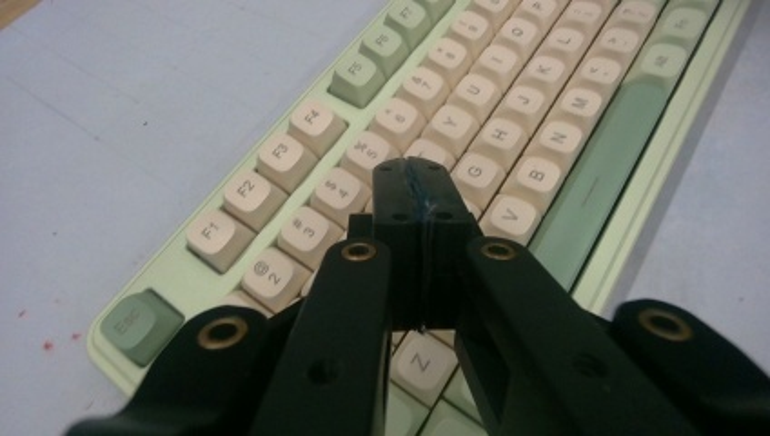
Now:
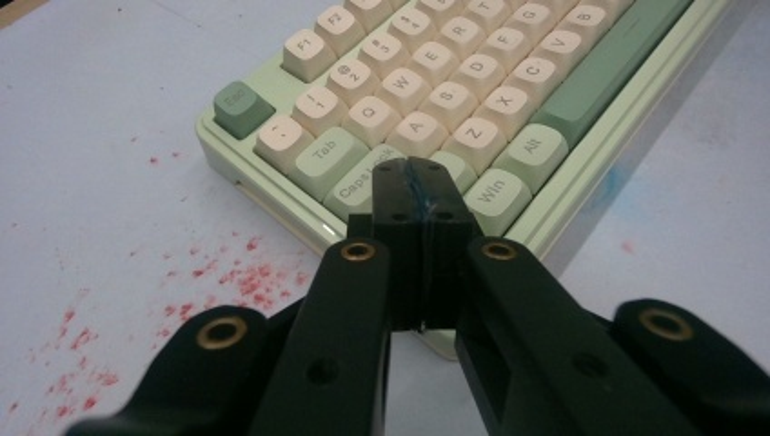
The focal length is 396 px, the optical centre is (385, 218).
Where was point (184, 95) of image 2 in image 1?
[82, 243]
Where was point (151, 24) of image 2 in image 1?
[37, 134]
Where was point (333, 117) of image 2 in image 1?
hidden
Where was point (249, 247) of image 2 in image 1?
out of view
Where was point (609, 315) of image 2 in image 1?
out of view
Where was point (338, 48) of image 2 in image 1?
[254, 225]
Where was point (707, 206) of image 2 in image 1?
hidden
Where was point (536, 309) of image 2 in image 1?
on the gripper
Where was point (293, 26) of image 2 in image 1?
[208, 139]
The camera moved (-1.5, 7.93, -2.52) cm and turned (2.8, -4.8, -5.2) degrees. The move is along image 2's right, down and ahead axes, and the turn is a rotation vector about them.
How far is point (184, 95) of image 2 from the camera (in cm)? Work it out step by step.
In image 1: (82, 243)
Lens distortion: small
Corrected for the turn = (82, 243) rotated by (-2.8, 4.8, 5.2) degrees = (129, 236)
Shift in y = 236 − 95 = 141 px
Pixels from centre = 236 − 218 = 18 px
Depth = (focal length × move down − pixels from centre × move ahead) / shift = (396 × 7.93 − 18 × (-2.52)) / 141 = (3140.28 − (-45.36)) / 141 = 3185.64 / 141 = 22.6 cm
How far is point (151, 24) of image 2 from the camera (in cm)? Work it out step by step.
In image 1: (37, 134)
Lens distortion: small
Corrected for the turn = (37, 134) rotated by (-2.8, 4.8, 5.2) degrees = (102, 131)
Shift in y = 131 − 24 = 107 px
Pixels from centre = 131 − 218 = -87 px
Depth = (focal length × move down − pixels from centre × move ahead) / shift = (396 × 7.93 − (-87) × (-2.52)) / 107 = (3140.28 − 219.24) / 107 = 2921.04 / 107 = 27.3 cm
